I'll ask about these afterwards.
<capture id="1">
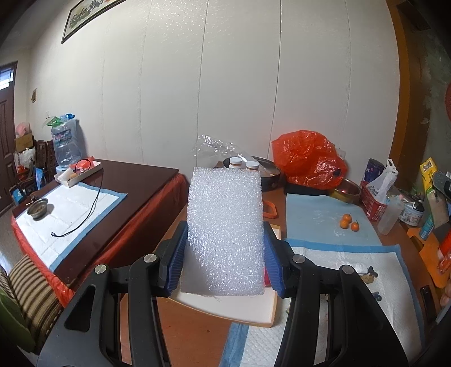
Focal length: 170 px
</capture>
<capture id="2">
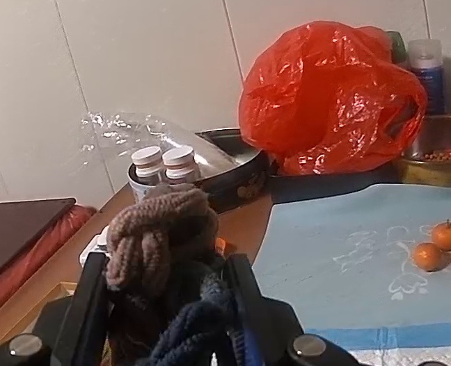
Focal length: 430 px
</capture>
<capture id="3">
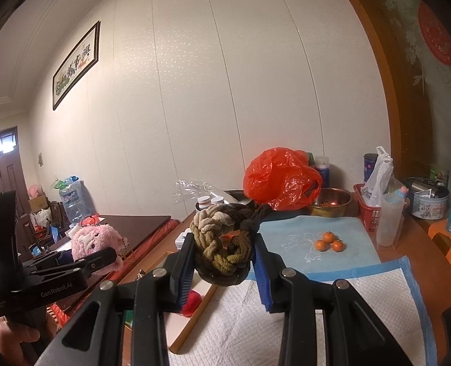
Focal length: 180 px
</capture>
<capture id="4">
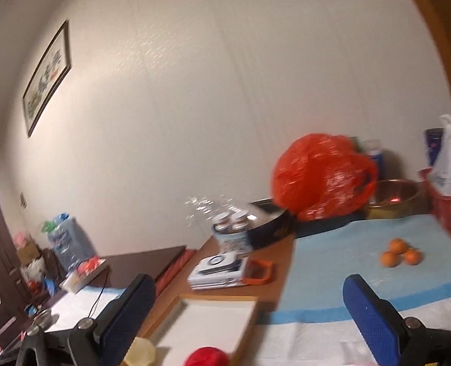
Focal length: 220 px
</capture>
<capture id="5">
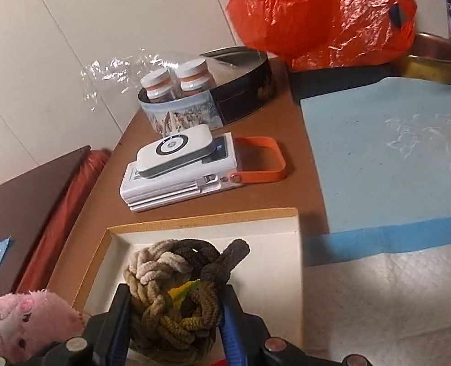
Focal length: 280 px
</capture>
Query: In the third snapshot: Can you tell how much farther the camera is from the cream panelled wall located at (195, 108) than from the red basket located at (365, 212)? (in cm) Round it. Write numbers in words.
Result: Forty-four centimetres
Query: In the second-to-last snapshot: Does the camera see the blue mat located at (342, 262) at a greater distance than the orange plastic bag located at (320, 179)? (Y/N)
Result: N
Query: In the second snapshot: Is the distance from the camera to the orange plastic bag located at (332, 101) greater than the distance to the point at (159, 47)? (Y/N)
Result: N
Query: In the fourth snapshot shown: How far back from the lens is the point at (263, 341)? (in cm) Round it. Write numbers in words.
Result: Thirty centimetres
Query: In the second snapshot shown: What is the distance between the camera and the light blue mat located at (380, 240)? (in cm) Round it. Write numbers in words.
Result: Fifty-four centimetres
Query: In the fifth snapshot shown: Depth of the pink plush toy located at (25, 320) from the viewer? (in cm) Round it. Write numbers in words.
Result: Eleven centimetres
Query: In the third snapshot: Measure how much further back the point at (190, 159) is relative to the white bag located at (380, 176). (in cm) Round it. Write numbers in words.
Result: Fifty-four centimetres
